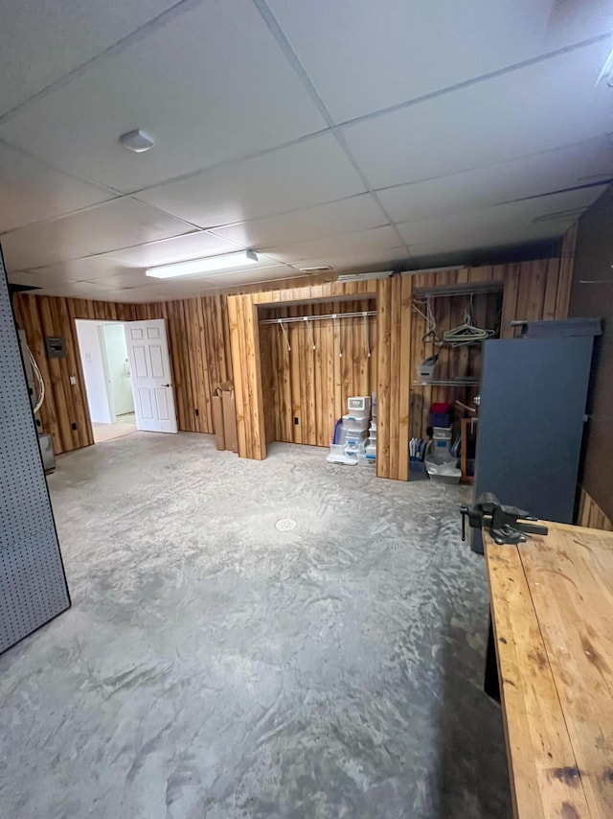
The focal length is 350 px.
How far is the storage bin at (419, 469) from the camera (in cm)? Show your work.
Edges: (415, 456), (415, 481)
Real span ≈ 29.5 cm
Span in the image = 481 - 456 = 25 px
Distance = focal length * real span / span in the image = 350 * 29.5 / 25 = 413.0 cm
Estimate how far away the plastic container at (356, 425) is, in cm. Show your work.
Edges: (342, 424), (368, 424)
Real span ≈ 33.9 cm
Span in the image = 368 - 342 = 26 px
Distance = focal length * real span / span in the image = 350 * 33.9 / 26 = 456.3 cm
